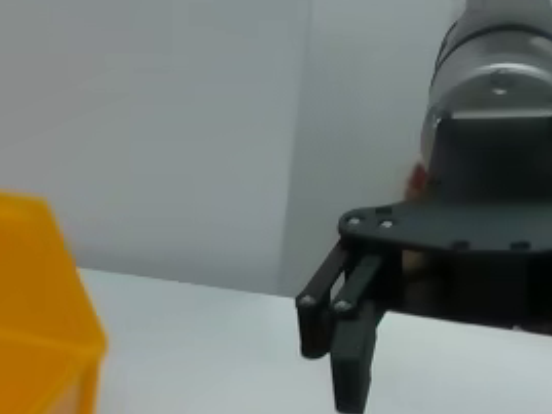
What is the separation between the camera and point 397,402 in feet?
2.269

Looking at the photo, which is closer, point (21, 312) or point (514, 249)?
point (514, 249)

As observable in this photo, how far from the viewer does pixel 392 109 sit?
2570 mm

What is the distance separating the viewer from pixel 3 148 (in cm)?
84.5

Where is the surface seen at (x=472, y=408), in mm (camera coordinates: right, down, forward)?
(104, 108, 697)

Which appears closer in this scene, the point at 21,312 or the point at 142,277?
the point at 21,312

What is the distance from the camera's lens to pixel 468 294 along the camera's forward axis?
1.385 ft

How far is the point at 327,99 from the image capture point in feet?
8.404

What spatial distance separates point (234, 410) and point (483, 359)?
0.189m

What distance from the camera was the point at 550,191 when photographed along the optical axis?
0.453 metres

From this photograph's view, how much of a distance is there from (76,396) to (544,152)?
0.692 feet

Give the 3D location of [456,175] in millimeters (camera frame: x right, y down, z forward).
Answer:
(64, -12, 461)

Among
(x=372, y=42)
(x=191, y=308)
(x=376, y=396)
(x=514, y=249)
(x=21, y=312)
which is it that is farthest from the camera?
(x=372, y=42)

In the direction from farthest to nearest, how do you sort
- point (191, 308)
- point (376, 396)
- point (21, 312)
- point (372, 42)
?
point (372, 42) → point (191, 308) → point (376, 396) → point (21, 312)

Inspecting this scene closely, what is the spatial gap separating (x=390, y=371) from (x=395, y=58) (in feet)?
6.098

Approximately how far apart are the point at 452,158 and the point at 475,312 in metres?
0.064

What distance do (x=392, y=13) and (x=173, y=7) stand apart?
68.35 inches

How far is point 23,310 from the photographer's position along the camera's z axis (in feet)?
1.766

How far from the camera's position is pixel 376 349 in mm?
765

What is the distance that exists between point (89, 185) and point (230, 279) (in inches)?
4.67

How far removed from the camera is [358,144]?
2.588m

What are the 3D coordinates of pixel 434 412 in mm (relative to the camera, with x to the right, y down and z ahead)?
(82, 109, 686)

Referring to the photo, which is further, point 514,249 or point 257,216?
point 257,216
